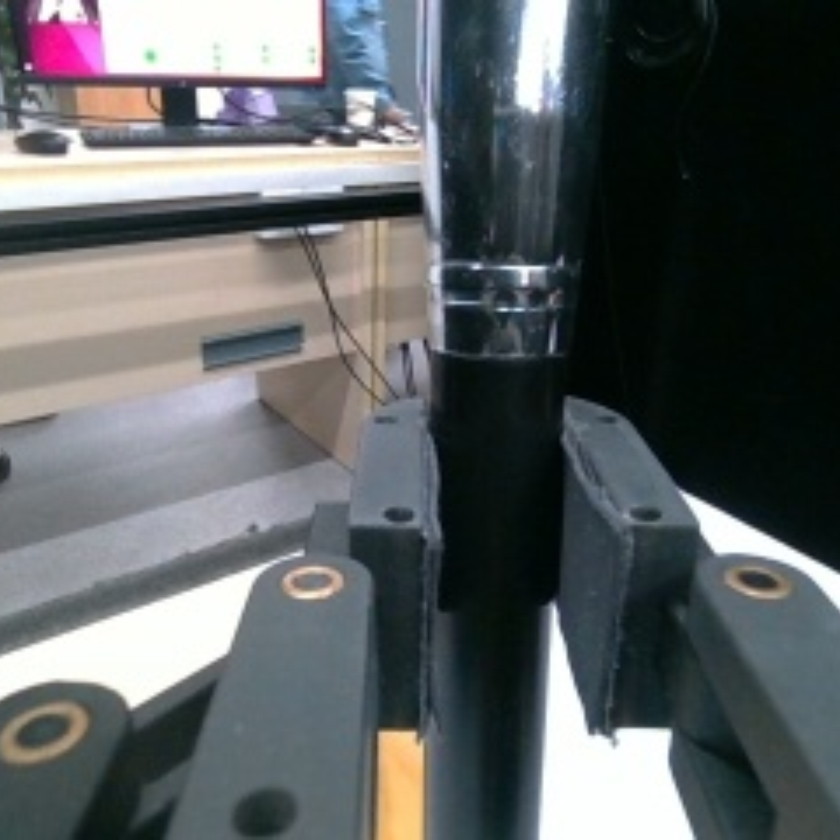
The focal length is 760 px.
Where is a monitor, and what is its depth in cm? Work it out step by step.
Location: (169, 43)
Endpoints: (19, 63), (323, 63)
Size in pixels = 323 − 19 = 304 px
Actual size ≈ 58.9 cm
Depth = focal length × actual size ÷ size in pixels = 760 × 58.9 ÷ 304 = 147.2 cm
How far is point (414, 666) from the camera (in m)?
0.08
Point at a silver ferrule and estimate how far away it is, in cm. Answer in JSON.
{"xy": [509, 50], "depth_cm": 8.1}
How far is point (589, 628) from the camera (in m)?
0.09
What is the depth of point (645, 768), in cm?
32.7
